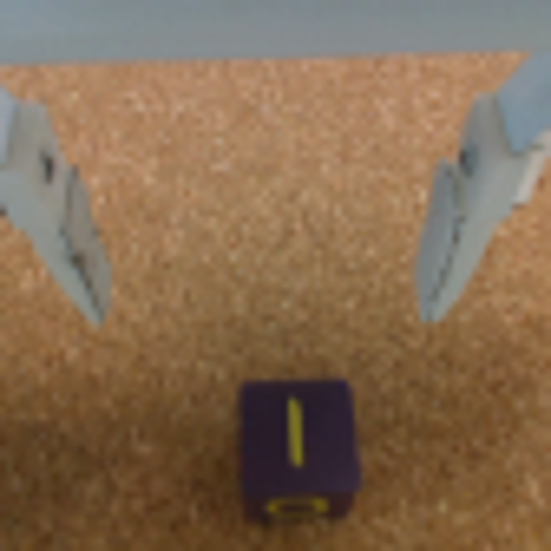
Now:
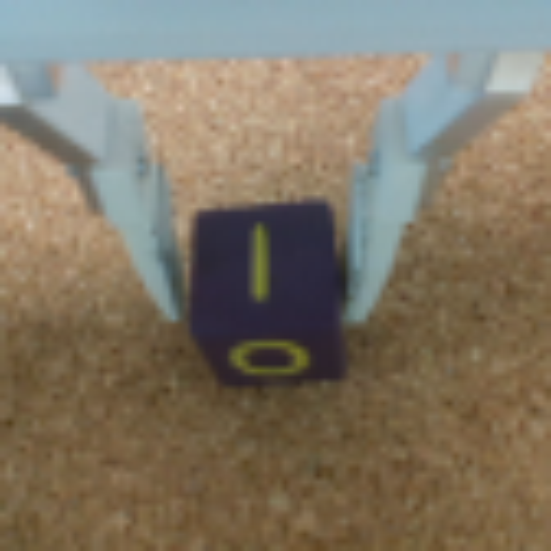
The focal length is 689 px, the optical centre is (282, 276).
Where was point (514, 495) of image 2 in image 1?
out of view
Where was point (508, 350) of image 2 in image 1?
[468, 506]
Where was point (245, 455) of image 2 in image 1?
out of view
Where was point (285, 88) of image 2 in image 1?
[295, 247]
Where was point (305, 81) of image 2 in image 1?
[312, 243]
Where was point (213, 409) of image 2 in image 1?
[226, 539]
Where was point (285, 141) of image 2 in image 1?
[294, 296]
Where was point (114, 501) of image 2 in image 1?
out of view
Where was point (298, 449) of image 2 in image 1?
out of view
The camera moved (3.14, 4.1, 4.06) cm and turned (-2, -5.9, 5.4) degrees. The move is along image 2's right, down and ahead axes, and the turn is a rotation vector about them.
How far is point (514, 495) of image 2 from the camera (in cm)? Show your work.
Match in image 1: out of view, so can't triangulate
Estimated depth ≈ 16.5 cm
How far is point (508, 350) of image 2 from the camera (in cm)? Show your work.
Match in image 1: (468, 506)
Lens distortion: small
Without the rotation = (468, 506) rotated by (2, 5.9, -5.4) degrees = (565, 465)
Parallax in y = 465 - 350 = 115 px
Pixels from centre = 465 - 276 = 189 px
Depth = (focal length · move down - pixels from centre · move ahead) / parallax = (689 · 4.1 - 189 · 4.06) / 115 = (2824.9 - 767.34) / 115 = 2057.56 / 115 = 17.9 cm
